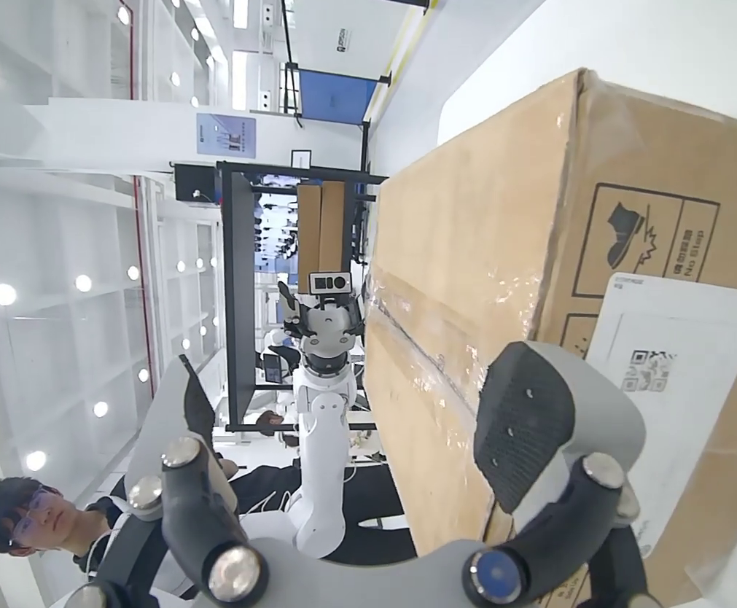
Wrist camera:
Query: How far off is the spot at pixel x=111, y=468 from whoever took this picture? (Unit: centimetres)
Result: 424.3
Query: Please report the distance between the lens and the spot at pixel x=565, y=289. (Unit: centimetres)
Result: 11.8
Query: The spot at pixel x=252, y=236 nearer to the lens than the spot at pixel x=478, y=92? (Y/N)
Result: N
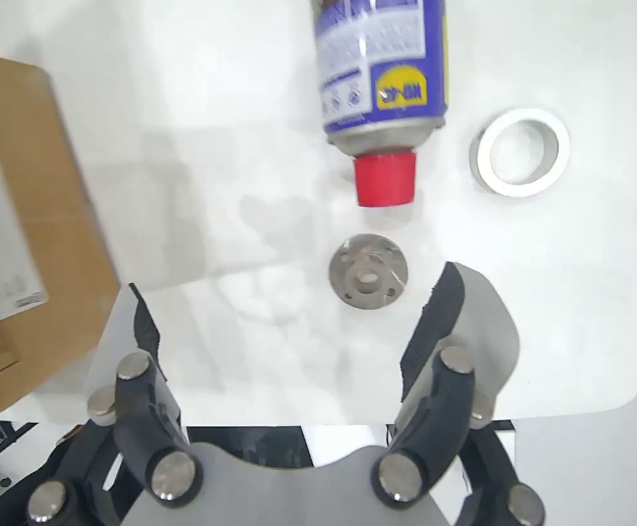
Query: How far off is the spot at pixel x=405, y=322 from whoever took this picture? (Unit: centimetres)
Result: 24.7
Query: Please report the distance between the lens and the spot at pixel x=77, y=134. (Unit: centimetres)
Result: 25.0
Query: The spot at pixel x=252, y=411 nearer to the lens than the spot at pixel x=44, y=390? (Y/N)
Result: Y
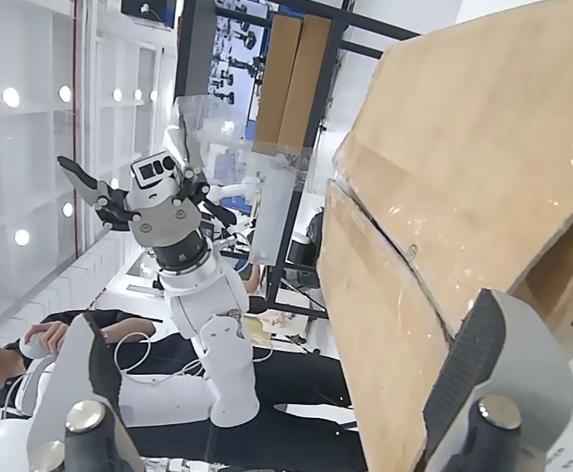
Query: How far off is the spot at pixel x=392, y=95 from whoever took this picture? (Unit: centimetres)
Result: 30.2
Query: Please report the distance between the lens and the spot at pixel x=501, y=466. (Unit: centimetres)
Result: 6.2
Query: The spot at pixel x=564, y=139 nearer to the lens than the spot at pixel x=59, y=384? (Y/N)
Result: N
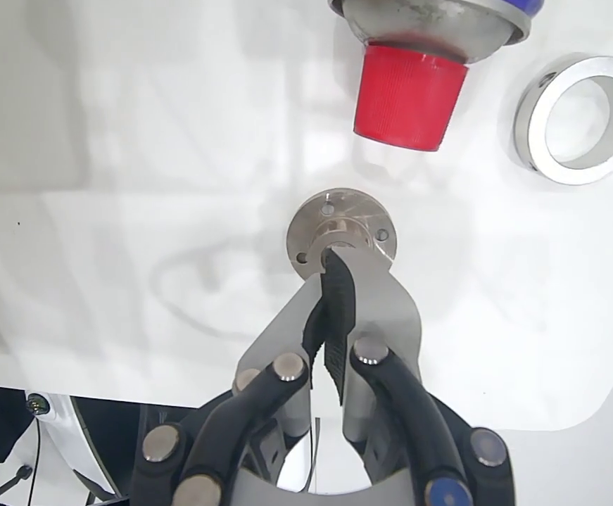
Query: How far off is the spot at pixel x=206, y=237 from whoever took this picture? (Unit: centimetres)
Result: 19.5
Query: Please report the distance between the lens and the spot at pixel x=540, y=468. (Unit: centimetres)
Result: 104.7
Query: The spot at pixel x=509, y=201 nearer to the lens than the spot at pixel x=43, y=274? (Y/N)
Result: Y
